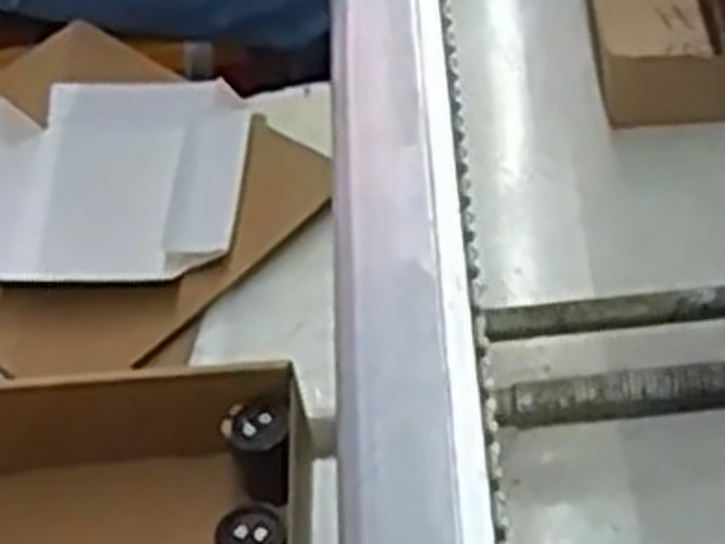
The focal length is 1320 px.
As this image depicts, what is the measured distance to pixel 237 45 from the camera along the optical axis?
42.21 inches

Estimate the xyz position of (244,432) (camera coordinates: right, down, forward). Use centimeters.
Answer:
(-5.9, 8.3, 68.4)

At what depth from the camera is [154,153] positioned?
0.878 metres

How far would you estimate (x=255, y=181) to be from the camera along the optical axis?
0.847 metres

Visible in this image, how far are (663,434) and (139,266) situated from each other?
36.7 cm

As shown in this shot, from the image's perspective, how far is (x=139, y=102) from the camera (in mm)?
911

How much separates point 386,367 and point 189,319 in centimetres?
35.7

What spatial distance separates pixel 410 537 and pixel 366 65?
0.768 feet

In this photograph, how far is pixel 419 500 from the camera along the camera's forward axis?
16.18 inches

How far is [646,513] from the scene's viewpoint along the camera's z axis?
0.535m

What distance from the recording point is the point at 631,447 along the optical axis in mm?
560

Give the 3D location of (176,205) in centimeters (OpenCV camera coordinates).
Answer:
(-11.3, -4.0, 84.1)

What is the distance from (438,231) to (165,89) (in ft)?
1.524

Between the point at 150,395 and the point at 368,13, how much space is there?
23.2cm

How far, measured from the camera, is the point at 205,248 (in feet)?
2.642

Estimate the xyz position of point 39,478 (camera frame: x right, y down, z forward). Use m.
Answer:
(-0.174, 0.114, 0.740)

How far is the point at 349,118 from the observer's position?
0.541 m
